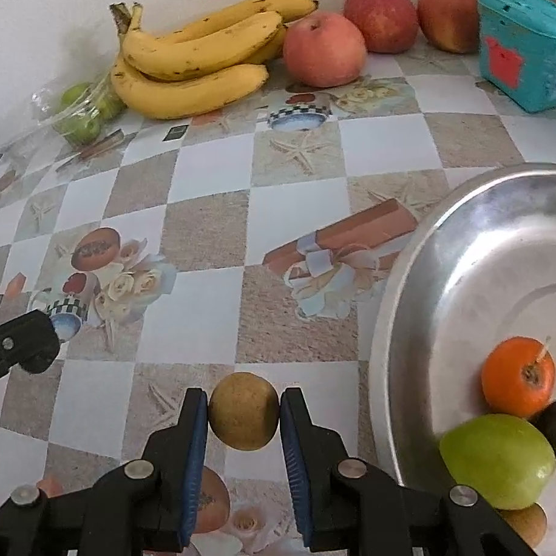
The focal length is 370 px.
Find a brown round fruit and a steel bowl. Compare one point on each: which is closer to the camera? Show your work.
Brown round fruit: at (242, 411), depth ≈ 11.3 cm
Steel bowl: at (536, 249), depth ≈ 15.9 cm
Compare the depths: 11.3 < 15.9
Answer: brown round fruit
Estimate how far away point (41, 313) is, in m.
0.164
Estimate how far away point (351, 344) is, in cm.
18.2
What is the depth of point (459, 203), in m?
0.157
